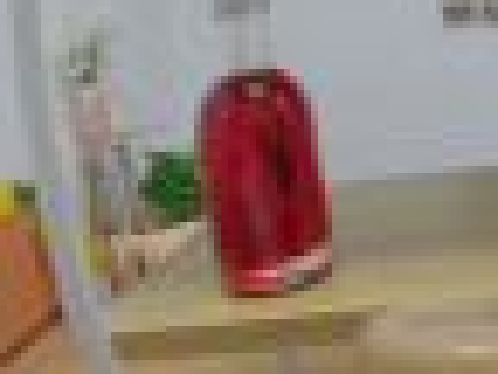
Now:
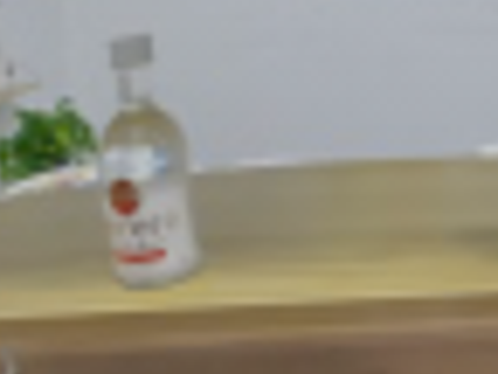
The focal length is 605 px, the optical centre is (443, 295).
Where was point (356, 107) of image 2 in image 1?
[490, 149]
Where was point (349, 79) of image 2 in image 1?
[481, 121]
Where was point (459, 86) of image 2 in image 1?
out of view
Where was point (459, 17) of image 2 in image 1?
out of view
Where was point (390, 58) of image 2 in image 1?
out of view
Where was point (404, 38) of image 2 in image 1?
out of view
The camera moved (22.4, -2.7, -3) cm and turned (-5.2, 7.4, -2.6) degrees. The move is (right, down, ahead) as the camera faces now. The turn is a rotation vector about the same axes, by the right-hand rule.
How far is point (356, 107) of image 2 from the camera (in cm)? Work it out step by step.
Match in image 1: (490, 149)
Lens distortion: too large to triangulate
Depth by eye: about 197.1 cm
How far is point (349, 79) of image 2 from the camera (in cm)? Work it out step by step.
Match in image 1: (481, 121)
Lens distortion: too large to triangulate
Depth by eye: about 192.0 cm
